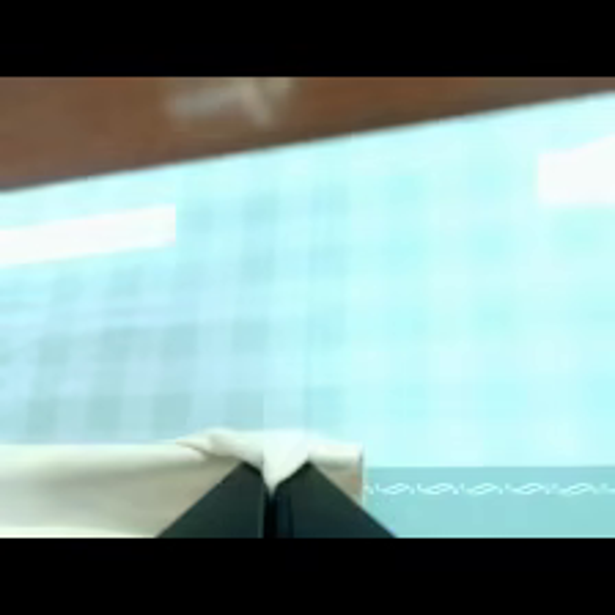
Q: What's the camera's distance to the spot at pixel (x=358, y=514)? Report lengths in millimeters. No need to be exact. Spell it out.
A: One hundred forty-three millimetres
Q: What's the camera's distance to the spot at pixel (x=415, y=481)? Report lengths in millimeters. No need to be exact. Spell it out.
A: Five hundred thirty-three millimetres
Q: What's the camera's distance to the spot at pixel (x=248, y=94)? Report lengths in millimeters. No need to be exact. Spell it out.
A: Seven hundred fifty-three millimetres
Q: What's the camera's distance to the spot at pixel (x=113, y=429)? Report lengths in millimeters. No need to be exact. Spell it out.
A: Six hundred forty-six millimetres
